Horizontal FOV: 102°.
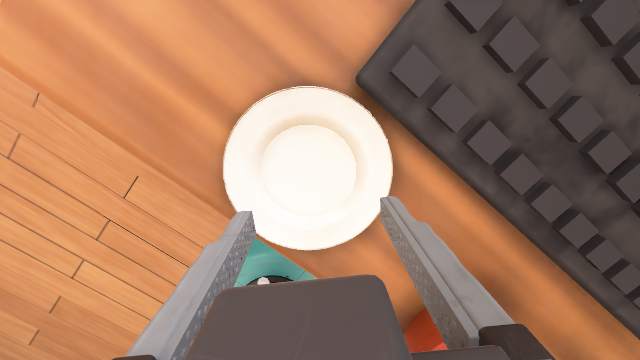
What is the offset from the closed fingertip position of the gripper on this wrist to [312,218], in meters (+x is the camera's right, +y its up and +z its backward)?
(-0.005, -0.012, -0.068)

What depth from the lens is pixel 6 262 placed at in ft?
3.628

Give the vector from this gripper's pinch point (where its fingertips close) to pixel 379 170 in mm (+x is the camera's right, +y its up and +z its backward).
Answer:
(51, 31, -49)

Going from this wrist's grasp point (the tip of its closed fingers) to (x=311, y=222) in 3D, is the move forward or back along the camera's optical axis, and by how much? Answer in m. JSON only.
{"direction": "forward", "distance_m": 0.067}

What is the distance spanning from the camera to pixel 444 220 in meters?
0.247

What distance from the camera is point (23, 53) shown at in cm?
19.6

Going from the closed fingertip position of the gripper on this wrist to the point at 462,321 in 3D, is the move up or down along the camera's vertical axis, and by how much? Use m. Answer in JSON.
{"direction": "down", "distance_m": 0.017}

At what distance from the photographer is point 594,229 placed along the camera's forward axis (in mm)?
223

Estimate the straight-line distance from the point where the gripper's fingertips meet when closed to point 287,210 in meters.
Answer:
0.072

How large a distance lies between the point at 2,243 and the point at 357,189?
1614mm

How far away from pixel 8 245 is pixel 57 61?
1.452m

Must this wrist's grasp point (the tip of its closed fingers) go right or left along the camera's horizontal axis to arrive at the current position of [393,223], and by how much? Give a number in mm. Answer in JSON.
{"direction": "right", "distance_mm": 40}

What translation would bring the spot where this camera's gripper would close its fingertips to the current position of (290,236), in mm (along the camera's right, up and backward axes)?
(-24, -28, -66)

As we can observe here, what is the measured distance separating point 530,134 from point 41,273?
1.707m

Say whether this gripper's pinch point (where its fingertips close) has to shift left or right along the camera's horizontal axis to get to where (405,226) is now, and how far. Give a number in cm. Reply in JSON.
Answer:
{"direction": "right", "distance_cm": 4.3}

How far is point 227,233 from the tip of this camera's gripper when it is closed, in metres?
0.056

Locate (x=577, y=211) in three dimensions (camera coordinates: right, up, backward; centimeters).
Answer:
(21.8, -2.7, -22.1)

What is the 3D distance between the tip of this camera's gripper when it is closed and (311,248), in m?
0.080

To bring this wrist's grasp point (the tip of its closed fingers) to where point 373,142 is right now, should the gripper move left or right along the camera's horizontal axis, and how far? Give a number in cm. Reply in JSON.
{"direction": "right", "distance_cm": 4.5}

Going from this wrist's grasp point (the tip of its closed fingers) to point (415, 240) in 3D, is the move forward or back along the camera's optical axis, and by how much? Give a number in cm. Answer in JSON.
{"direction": "back", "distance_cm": 5.3}
